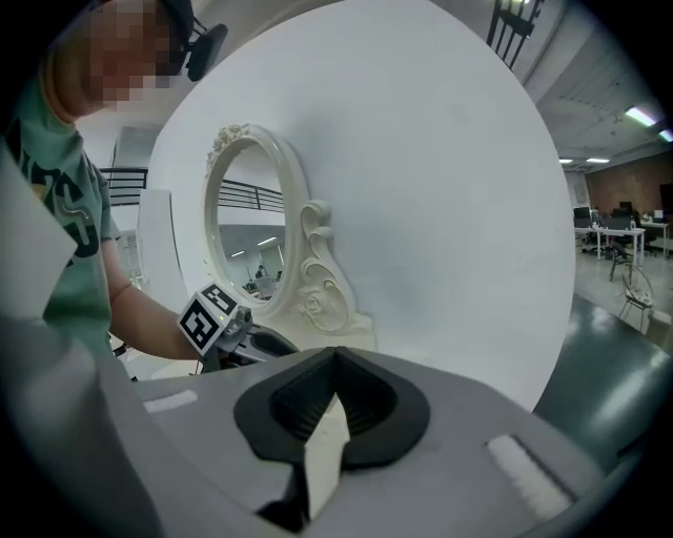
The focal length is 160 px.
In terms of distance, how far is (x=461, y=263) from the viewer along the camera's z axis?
27.3cm

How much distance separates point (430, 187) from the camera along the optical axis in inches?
10.41

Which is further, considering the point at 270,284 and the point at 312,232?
the point at 270,284

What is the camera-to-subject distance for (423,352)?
0.340 meters

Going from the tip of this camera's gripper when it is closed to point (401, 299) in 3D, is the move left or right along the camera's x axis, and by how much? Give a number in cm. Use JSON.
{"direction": "right", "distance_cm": 14.9}

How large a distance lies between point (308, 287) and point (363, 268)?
14.3 centimetres

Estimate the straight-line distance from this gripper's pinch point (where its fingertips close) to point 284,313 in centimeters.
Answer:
38.1

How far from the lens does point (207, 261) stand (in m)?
0.578

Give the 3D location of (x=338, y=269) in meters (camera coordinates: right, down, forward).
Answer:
(0.000, 0.001, 0.370)

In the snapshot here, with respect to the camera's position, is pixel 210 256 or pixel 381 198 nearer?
pixel 381 198

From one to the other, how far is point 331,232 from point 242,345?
0.288m

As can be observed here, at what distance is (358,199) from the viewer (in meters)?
0.324

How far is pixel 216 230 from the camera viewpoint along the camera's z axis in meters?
0.584

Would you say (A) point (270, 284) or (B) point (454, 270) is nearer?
(B) point (454, 270)

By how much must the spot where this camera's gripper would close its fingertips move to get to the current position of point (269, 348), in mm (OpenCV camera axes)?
(-109, 83, 138)

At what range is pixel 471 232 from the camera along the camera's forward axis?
0.830ft

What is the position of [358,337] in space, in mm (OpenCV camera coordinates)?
(49, 168, 369)

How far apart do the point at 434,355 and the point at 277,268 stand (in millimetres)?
496

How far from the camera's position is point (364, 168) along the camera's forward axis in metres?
0.302

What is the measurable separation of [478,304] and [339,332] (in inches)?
12.99

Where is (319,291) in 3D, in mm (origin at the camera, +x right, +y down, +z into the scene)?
(-45, 55, 382)

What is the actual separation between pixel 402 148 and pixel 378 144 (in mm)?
51

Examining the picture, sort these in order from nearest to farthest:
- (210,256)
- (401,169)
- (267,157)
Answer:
(401,169), (267,157), (210,256)

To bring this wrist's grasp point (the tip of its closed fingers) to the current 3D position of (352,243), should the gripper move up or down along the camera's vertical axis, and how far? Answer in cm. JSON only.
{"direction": "up", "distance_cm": 11.2}

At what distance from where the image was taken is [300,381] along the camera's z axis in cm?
6.7

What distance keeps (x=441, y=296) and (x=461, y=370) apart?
223 millimetres

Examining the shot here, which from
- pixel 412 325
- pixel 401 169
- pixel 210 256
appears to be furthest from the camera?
pixel 210 256
